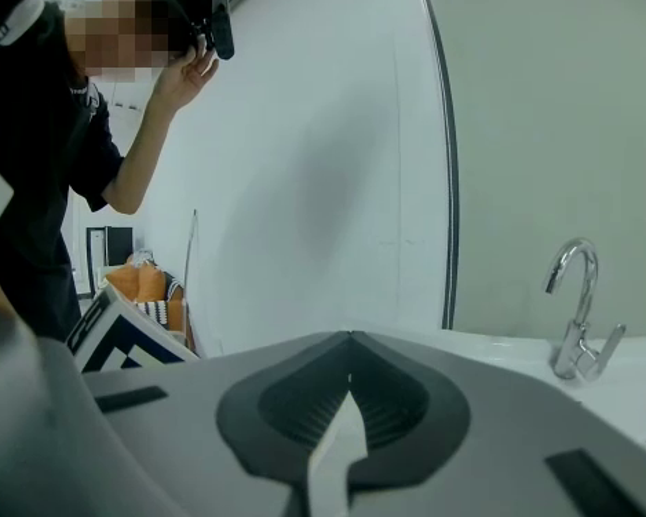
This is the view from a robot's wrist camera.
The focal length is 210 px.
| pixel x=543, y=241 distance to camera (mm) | 358 |
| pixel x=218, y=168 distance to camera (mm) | 892 |
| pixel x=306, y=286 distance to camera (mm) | 626 |
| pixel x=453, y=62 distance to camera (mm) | 378 |
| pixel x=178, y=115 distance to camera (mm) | 1349 |
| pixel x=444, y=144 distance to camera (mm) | 365 |
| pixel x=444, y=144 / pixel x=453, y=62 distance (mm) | 348 |
